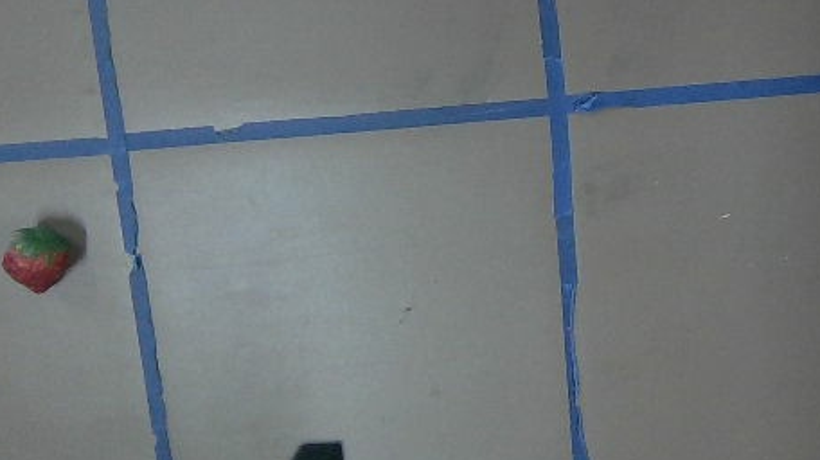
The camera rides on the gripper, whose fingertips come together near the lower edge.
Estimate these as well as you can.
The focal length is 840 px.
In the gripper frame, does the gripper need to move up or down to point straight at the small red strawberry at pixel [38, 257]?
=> Down
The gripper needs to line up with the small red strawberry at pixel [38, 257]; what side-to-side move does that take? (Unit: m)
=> Left: 0.277 metres
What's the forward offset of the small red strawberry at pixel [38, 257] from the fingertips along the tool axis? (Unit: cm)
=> 27.8 centimetres
